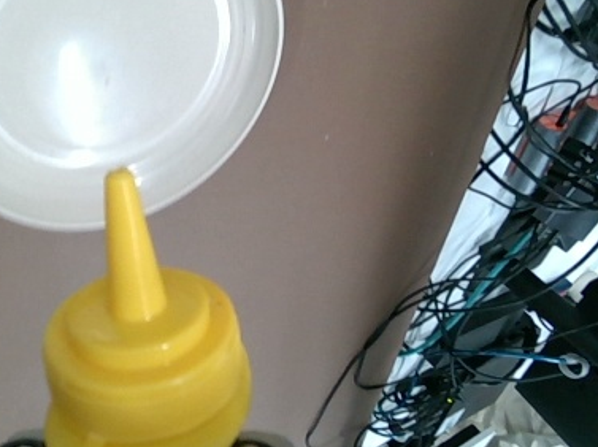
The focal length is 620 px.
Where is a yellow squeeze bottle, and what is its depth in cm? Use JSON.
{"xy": [143, 349], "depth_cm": 10.3}
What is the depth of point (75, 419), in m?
0.106
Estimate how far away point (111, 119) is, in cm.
36.2
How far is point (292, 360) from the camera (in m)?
0.718
